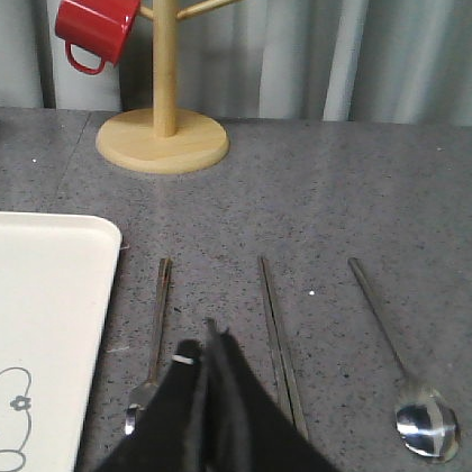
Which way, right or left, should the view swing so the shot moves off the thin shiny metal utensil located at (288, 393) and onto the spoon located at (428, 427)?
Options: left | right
right

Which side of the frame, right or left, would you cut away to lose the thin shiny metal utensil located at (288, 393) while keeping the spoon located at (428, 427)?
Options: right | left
left

